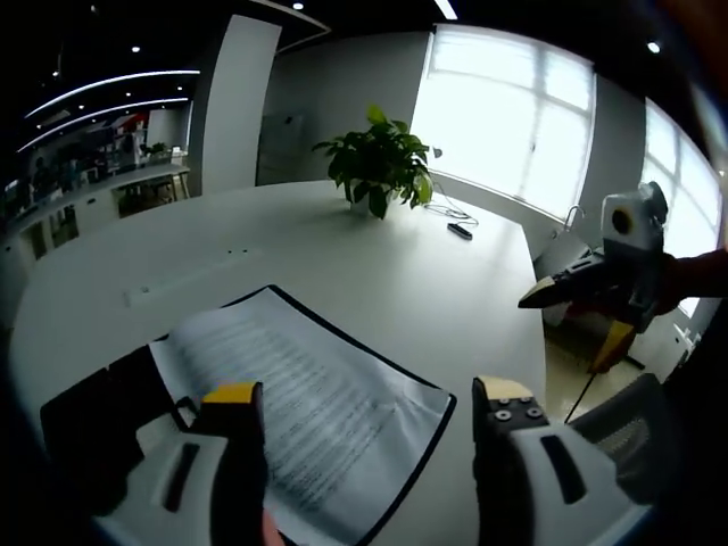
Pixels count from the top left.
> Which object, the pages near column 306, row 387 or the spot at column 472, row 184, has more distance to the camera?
spot at column 472, row 184
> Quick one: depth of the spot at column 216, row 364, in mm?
207
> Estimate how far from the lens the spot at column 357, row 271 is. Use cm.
46.3
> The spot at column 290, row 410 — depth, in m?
0.189
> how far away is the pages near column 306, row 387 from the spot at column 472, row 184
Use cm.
222.0
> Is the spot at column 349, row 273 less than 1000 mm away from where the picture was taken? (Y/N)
Y
